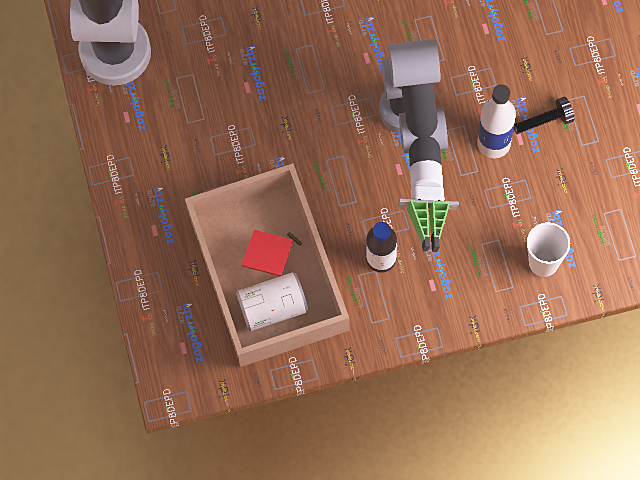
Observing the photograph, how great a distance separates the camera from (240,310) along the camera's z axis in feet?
12.140

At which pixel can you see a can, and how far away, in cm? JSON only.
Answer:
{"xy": [271, 301], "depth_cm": 363.8}

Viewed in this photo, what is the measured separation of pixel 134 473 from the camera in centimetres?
430.5

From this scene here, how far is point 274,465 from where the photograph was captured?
4.304 m

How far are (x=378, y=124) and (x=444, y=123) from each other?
22.5 centimetres

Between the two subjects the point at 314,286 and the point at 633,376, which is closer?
the point at 314,286

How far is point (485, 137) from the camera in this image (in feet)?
12.202

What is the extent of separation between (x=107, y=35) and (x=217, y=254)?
1.407 feet

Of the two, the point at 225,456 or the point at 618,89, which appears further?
the point at 225,456

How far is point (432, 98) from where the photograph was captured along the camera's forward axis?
3.520m

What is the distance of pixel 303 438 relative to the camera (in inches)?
170.11

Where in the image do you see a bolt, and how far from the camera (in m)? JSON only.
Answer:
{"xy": [549, 116], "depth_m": 3.782}

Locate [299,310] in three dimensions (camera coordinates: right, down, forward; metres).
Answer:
(-0.035, 0.121, 3.655)

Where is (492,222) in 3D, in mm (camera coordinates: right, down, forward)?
(305, -31, 3755)

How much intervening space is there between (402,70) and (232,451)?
119.3cm

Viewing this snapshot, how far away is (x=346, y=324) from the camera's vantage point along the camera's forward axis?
3.656m

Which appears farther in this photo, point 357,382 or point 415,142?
point 357,382

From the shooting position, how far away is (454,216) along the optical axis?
376.0 centimetres

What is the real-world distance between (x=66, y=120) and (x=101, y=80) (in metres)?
0.734
